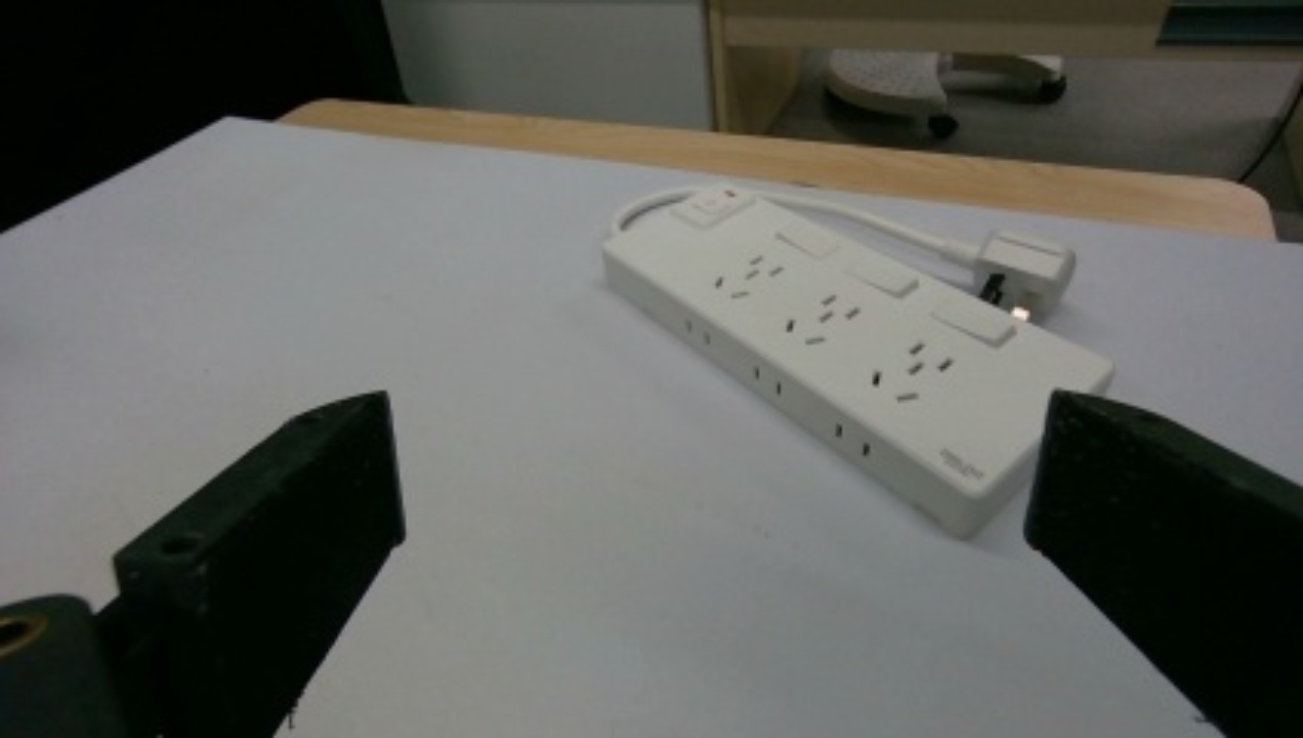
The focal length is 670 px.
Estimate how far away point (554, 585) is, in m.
0.23
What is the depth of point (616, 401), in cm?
29.2
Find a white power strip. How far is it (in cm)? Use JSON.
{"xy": [908, 370], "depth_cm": 25.0}
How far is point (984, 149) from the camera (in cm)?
164.2
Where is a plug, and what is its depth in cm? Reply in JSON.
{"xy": [1024, 265], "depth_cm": 27.5}
